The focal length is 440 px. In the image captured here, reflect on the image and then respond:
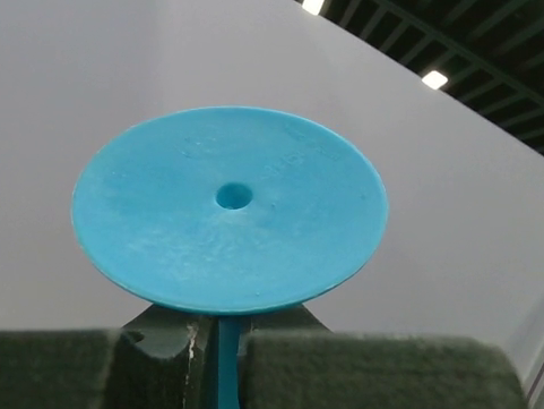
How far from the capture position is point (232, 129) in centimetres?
12.0

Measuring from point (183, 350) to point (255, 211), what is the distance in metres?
0.043

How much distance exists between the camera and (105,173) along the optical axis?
10.7 cm

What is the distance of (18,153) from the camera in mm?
627

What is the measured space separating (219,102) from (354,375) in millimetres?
636

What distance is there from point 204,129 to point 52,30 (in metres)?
0.639

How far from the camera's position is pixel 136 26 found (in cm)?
63.7

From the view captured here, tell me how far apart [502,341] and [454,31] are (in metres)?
2.013

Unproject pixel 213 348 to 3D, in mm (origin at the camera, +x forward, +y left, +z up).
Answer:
(81, 11, -26)

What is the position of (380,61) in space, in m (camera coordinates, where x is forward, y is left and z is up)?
(0.657, -0.161, 0.212)

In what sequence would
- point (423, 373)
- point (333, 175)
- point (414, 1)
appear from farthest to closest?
point (414, 1) → point (333, 175) → point (423, 373)

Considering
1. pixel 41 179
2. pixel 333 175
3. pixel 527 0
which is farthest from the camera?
pixel 527 0

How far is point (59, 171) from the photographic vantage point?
62.9cm

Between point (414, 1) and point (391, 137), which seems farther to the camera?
point (414, 1)

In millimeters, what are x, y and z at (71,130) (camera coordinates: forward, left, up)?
(631, 291, 107)

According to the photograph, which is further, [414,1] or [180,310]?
[414,1]

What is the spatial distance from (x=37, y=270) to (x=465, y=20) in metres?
2.224

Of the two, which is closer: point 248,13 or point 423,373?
point 423,373

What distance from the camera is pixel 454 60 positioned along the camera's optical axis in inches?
95.49

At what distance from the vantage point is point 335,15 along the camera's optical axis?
8.543ft

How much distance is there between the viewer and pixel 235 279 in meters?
0.087

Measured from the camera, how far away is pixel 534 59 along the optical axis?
83.87 inches

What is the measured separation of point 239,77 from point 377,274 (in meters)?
0.351
